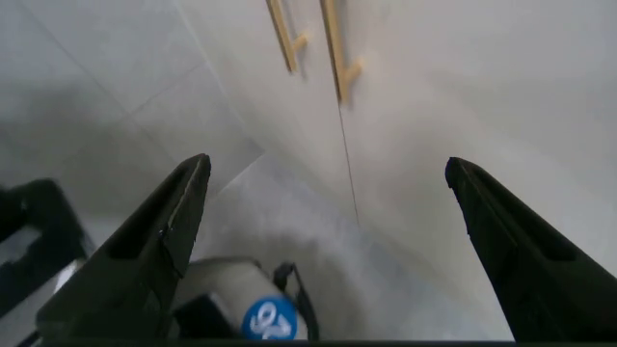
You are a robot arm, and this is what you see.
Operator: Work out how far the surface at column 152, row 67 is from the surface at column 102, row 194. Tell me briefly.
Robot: 0.323 m
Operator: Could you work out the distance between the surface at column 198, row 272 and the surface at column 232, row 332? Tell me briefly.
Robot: About 0.134 m.
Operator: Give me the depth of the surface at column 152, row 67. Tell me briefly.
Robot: 0.635 m or so.
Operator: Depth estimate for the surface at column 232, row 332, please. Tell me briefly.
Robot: Close to 0.563 m.
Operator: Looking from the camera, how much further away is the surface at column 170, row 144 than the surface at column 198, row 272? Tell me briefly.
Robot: The gap is 0.141 m.
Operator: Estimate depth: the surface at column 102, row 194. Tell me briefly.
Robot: I'd say 0.728 m.
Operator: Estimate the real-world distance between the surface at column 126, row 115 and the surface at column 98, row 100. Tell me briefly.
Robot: My estimate is 0.059 m.
